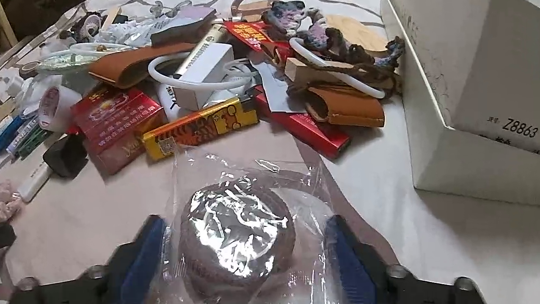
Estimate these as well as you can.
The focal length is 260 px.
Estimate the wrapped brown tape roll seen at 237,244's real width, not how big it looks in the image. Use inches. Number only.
1.7

